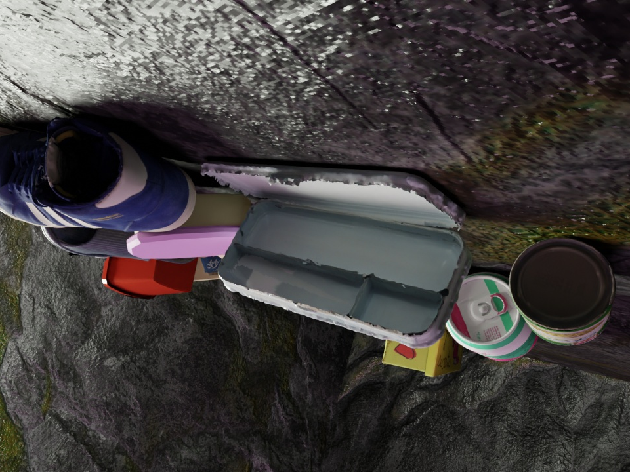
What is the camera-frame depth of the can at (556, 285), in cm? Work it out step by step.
Edge pixels: (562, 238), (562, 345)
Actual size across the view: about 8.2 cm
Size in pixels = 345 - 238 = 107 px
Focal length: about 600 px
Depth = focal length * actual size / size in pixels = 600 * 8.2 / 107 = 46.0 cm
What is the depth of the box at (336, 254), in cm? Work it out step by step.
Edge pixels: (201, 172), (462, 241)
Actual size across the view: about 20.9 cm
Size in pixels = sqrt((462 - 201)^2 + (241 - 172)^2) = 270 px
Depth = focal length * actual size / size in pixels = 600 * 20.9 / 270 = 46.4 cm
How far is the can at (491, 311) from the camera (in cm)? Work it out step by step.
Edge pixels: (446, 328), (531, 328)
Actual size across the view: about 9.8 cm
Size in pixels = 531 - 446 = 85 px
Depth = focal length * actual size / size in pixels = 600 * 9.8 / 85 = 69.2 cm
